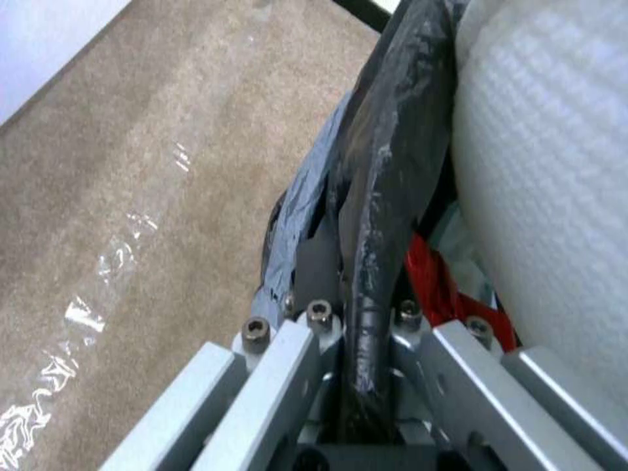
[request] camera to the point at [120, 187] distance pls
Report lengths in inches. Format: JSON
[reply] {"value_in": 20.0}
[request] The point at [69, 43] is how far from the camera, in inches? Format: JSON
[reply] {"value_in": 20.4}
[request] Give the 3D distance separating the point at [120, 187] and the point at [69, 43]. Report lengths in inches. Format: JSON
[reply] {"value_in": 7.9}
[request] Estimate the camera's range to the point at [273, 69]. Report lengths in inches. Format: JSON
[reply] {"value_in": 28.2}
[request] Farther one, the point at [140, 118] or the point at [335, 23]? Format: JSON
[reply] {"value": "point at [335, 23]"}
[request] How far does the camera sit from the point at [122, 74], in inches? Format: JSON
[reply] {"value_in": 23.0}
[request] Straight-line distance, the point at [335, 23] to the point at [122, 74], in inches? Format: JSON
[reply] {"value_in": 20.9}
